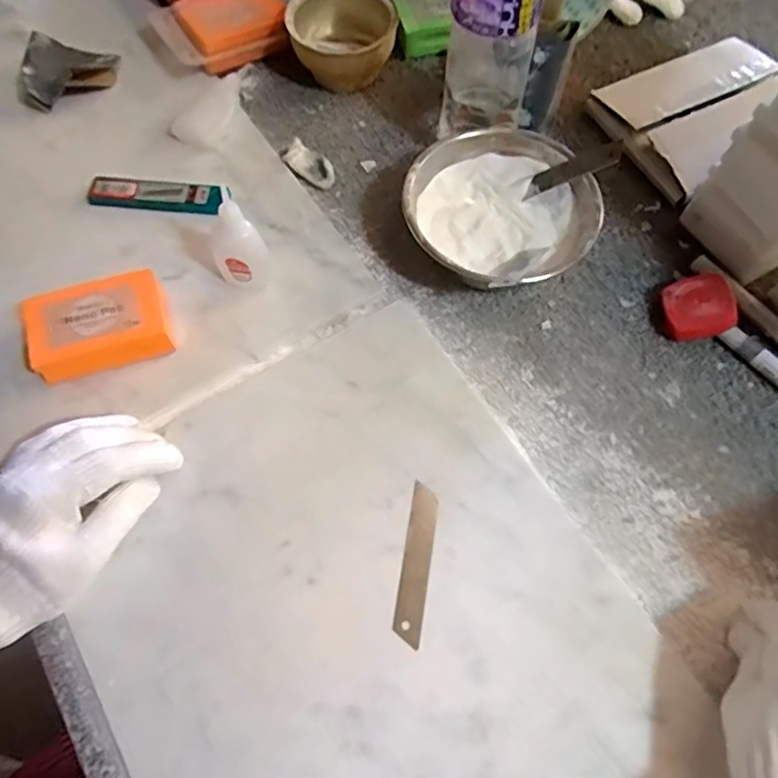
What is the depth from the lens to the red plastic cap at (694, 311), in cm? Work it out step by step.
Opposite edges: (660, 306), (737, 306)
Physical size across the view ≈ 5.9 cm
Apparent size = 737 - 660 = 77 px
Focal length ≈ 620 px
Distance from the camera = focal length · physical size / apparent size = 620 · 5.9 / 77 = 47.5 cm
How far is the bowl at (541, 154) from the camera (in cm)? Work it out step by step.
Opposite edges: (401, 207), (604, 207)
Physical size across the view ≈ 16.2 cm
Apparent size = 604 - 401 = 203 px
Distance from the camera = focal length · physical size / apparent size = 620 · 16.2 / 203 = 49.5 cm
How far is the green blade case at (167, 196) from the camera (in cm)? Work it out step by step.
Opposite edges: (89, 186), (229, 198)
Physical size across the view ≈ 11.7 cm
Apparent size = √((229 - 89)² + (198 - 186)²) = 141 px
Distance from the camera = focal length · physical size / apparent size = 620 · 11.7 / 141 = 51.4 cm
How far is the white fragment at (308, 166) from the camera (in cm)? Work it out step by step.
Opposite edges: (285, 148), (334, 182)
Physical size across the view ≈ 5.3 cm
Apparent size = √((334 - 285)² + (182 - 148)²) = 60 px
Distance from the camera = focal length · physical size / apparent size = 620 · 5.3 / 60 = 54.8 cm
